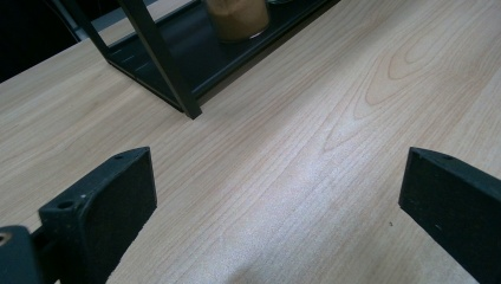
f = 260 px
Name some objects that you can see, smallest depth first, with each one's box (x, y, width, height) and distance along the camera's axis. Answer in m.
1. glass jar with brown powder: [204, 0, 65, 43], 0.220 m
2. black metal rack: [64, 0, 275, 118], 0.239 m

